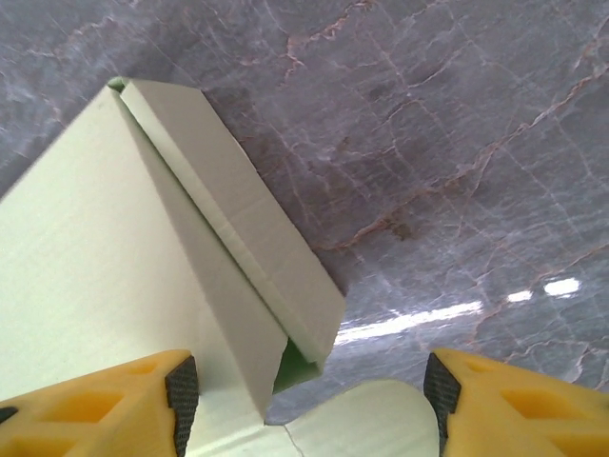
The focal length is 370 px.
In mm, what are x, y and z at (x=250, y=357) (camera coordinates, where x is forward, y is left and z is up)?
(101, 16, -36)

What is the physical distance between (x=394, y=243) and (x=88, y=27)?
0.15 meters

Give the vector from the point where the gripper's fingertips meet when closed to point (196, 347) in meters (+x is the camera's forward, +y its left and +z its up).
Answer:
(0.007, 0.031, 0.002)

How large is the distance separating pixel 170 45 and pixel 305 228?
8.6 centimetres

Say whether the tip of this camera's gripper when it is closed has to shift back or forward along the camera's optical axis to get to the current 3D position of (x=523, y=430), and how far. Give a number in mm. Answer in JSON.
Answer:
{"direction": "back", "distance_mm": 37}

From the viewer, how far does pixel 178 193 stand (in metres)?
0.11

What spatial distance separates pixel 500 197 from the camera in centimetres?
12.6

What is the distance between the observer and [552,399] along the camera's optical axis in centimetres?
6.8

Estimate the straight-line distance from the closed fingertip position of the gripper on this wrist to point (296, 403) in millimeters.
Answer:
93

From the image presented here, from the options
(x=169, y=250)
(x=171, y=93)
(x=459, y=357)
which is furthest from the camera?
(x=171, y=93)

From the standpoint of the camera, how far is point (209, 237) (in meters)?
0.11

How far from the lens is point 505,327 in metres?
0.14

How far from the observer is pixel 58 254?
4.74 inches

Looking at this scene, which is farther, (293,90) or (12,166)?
(12,166)

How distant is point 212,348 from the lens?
0.10 metres

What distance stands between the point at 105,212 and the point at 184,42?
71 mm

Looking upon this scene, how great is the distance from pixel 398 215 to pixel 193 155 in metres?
0.07

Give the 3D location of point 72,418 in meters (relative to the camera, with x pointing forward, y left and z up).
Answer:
(0.069, 0.044, -0.036)

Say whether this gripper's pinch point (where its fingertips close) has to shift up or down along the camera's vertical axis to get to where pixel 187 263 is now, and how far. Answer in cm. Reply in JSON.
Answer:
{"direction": "up", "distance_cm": 2.5}

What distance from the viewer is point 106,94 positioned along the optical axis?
108 millimetres

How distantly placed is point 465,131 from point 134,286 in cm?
11.5

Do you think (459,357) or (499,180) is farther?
(499,180)

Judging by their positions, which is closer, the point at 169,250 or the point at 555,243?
the point at 169,250

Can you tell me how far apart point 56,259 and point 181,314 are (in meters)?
0.05

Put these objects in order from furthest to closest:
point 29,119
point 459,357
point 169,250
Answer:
point 29,119 > point 169,250 > point 459,357

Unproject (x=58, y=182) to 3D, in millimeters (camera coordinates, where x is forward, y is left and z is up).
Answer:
(118, 80, 14)

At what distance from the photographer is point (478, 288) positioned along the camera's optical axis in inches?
5.38
